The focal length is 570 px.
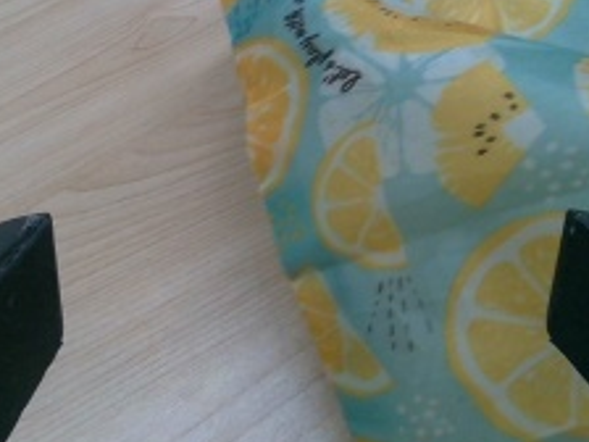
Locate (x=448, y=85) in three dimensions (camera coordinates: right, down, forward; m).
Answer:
(0.032, -0.029, 0.123)

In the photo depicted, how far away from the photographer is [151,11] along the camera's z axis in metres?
0.26

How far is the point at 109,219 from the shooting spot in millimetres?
209

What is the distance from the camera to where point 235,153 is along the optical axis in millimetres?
221

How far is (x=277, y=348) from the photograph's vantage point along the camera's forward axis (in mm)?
186

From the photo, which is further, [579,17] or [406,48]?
[579,17]

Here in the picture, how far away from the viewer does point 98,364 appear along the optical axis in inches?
7.26

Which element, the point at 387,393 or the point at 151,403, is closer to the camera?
the point at 387,393

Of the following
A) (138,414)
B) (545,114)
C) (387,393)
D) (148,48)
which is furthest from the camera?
(148,48)

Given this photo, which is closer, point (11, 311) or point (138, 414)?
point (11, 311)

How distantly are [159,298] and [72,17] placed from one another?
0.15 metres

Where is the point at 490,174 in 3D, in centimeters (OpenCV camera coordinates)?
(3.9, -0.9, 11.8)

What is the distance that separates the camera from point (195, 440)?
0.569ft

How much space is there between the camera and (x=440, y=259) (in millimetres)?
127

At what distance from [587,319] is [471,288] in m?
0.04

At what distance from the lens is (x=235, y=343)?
0.613 ft

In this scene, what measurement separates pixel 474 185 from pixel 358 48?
0.140ft

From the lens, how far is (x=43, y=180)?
0.715ft

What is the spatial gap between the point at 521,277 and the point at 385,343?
3.3cm

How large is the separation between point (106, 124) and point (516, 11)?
15.7 cm

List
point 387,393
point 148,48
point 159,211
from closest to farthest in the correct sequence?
point 387,393
point 159,211
point 148,48

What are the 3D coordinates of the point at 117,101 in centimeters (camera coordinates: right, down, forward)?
(-7.5, -5.1, 23.5)

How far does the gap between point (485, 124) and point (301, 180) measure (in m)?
0.04
